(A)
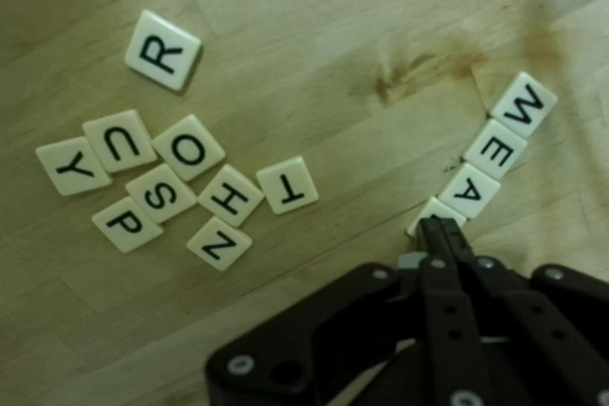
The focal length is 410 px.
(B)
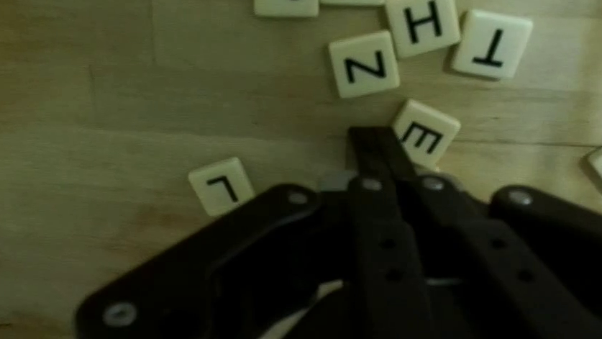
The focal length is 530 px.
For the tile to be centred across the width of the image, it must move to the left.
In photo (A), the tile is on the left.
